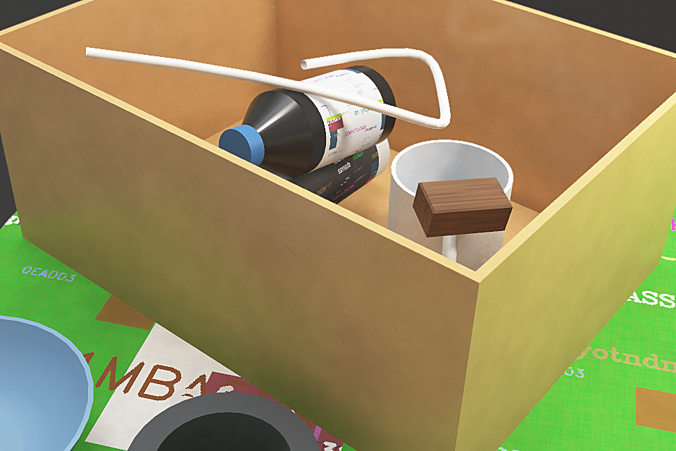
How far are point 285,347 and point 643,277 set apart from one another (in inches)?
11.74

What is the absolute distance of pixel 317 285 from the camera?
0.536m

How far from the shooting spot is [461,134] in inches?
31.75

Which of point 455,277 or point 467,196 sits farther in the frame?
point 467,196

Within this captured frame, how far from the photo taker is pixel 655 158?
61.6 centimetres

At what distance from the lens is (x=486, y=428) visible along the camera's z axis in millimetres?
556

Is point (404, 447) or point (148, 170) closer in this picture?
point (404, 447)

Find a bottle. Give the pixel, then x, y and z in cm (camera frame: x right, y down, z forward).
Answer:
[311, 124], at (-1.8, -6.9, 65.2)

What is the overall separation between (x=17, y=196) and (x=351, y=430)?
325 mm

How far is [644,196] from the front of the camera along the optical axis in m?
0.633

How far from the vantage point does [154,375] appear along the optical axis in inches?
25.02

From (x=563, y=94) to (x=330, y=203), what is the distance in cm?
29.5

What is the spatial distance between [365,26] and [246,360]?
33.6 cm

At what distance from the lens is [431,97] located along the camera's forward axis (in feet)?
2.655

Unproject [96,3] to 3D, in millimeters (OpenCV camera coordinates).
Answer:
(-180, -165, 712)

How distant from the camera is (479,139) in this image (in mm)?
797

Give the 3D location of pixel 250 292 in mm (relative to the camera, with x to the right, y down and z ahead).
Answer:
(-53, 41, 583)

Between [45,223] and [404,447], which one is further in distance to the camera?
[45,223]
